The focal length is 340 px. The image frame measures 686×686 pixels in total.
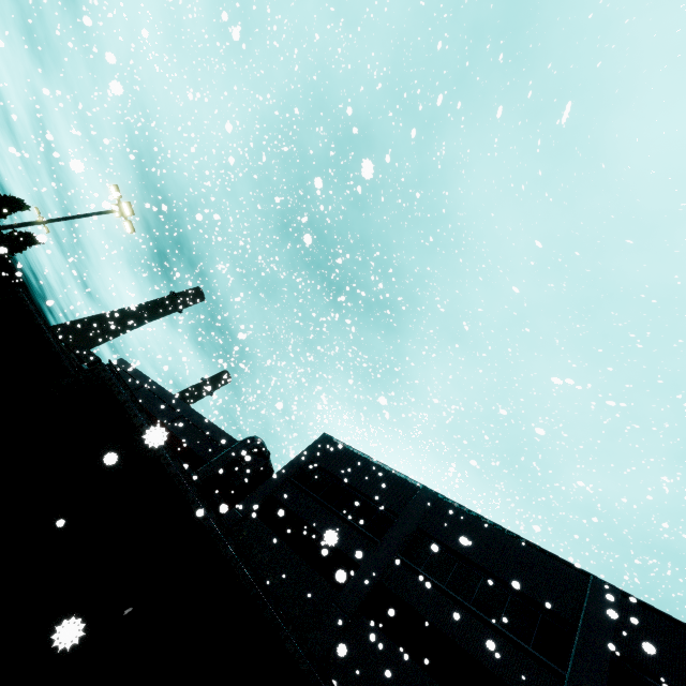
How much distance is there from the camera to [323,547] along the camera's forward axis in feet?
56.7

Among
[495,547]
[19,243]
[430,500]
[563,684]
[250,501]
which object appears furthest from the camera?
[19,243]

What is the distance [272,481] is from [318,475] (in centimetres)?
286

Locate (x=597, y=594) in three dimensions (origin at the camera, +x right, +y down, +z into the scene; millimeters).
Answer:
(10228, 10099, 13781)

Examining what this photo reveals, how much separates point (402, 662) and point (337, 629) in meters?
2.70

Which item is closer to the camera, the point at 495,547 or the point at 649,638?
the point at 649,638

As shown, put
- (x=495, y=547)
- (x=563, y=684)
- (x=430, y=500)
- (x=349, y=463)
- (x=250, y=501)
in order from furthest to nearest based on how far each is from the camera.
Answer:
(x=349, y=463) → (x=250, y=501) → (x=430, y=500) → (x=495, y=547) → (x=563, y=684)

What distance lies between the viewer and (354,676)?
500 inches

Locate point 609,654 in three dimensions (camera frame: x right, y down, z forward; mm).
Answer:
(9446, 11043, 12164)

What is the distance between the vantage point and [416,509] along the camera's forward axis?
18219 millimetres

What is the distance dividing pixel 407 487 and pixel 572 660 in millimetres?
9314

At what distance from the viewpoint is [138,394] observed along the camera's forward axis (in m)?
34.1

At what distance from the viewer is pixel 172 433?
2773cm

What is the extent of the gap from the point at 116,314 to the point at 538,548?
69.7 ft

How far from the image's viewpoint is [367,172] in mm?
2002

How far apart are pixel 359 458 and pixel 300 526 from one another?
5643 millimetres

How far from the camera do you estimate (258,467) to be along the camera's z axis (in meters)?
22.7

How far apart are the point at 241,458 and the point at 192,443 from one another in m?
5.22

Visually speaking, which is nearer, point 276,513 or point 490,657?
point 490,657

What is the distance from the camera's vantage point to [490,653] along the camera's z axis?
41.9 feet

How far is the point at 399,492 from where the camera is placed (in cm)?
1956

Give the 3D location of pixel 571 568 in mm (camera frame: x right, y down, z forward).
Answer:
(9945, 9806, 14906)

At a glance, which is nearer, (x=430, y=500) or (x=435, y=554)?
(x=435, y=554)
